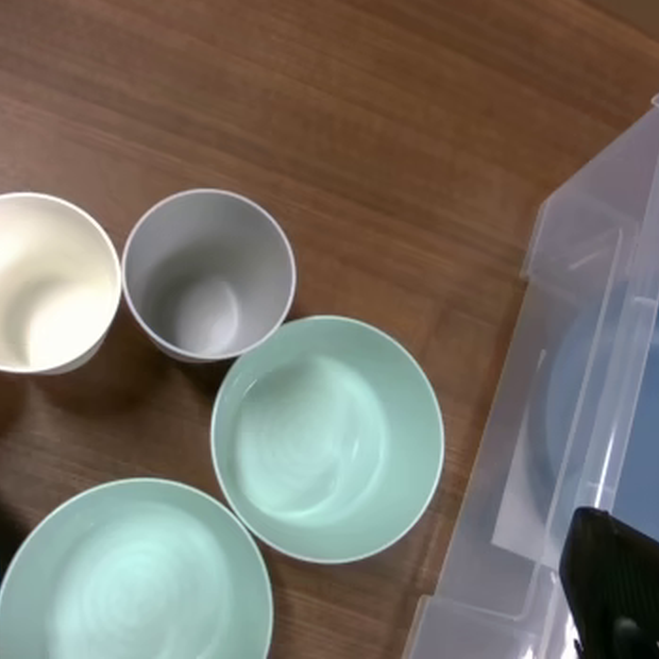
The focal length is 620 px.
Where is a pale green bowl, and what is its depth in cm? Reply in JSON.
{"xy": [135, 582], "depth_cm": 30.9}
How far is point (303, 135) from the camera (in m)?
0.389
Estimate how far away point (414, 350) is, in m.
0.369
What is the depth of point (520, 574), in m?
0.340
